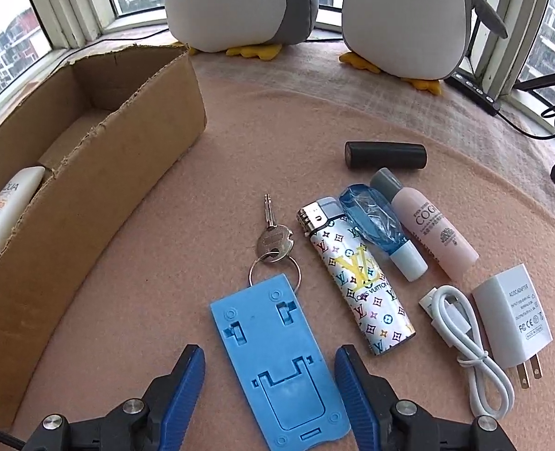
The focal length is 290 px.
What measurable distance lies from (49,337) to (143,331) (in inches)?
2.55

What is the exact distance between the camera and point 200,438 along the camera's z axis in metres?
0.097

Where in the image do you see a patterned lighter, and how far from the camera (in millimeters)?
(355, 281), 124 millimeters

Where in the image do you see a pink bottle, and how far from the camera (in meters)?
[430, 227], 0.131 meters

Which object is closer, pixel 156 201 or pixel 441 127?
pixel 156 201

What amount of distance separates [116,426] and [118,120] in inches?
4.94

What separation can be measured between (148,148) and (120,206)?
36mm

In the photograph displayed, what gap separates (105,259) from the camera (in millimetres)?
146

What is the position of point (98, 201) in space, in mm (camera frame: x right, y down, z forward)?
(-90, -16, 127)

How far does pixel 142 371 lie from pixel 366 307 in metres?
0.109

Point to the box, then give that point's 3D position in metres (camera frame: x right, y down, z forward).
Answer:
(47,241), at (-0.104, 0.002, 0.101)

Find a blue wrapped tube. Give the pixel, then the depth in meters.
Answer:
(379, 229), 0.128 meters

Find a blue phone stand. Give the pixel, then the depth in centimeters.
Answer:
(278, 363), 10.9 centimeters

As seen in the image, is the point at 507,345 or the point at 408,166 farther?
the point at 408,166

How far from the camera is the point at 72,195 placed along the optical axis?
0.353 ft

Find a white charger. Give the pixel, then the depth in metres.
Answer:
[513,320], 0.098 metres

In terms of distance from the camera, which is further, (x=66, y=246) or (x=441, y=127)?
(x=441, y=127)

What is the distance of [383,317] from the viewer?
11.5 cm

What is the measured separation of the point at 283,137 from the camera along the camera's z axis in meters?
0.190

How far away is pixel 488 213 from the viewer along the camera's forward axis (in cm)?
15.7

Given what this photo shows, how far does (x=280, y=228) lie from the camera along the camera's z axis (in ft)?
0.487

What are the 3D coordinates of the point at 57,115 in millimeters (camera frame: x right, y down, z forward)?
(-204, -116, 203)

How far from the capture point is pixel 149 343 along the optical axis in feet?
0.397
